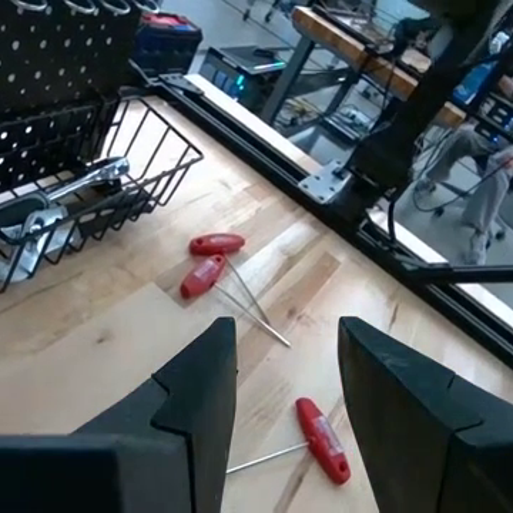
The horizontal offset in the image from the tool tip to the red-handled key near (217, 242) is 0.050 m left.
To bring the tool in line with the thin metal shaft near (299, 446), nudge it right.
Along the tool axis, the thin metal shaft near (299, 446) sits beyond the tool tip by 0.223 m.
